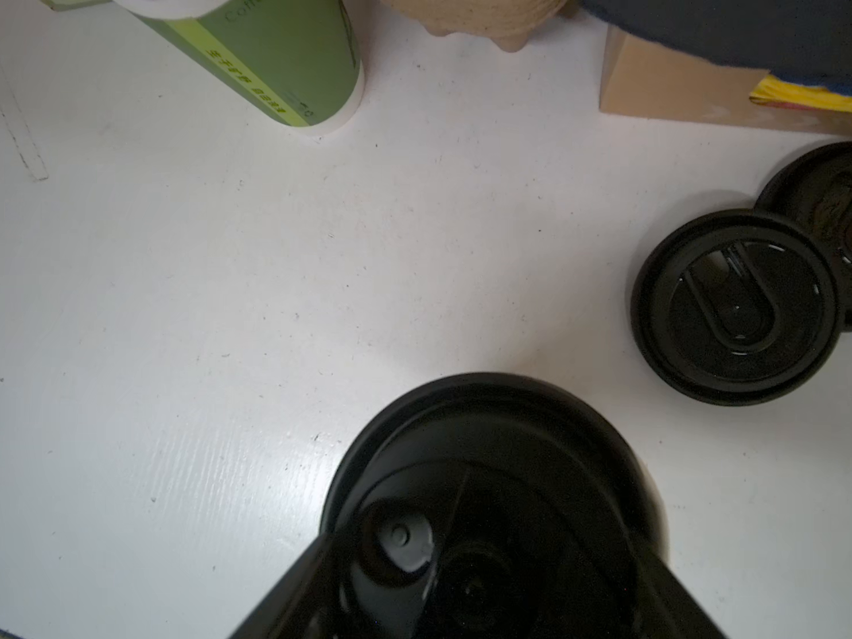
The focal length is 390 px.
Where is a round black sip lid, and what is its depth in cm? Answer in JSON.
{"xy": [737, 307], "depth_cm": 17.7}
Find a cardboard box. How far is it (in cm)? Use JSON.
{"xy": [657, 82], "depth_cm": 18.3}
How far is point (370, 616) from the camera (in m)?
0.080
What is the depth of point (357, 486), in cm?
8.8
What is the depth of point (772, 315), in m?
0.171
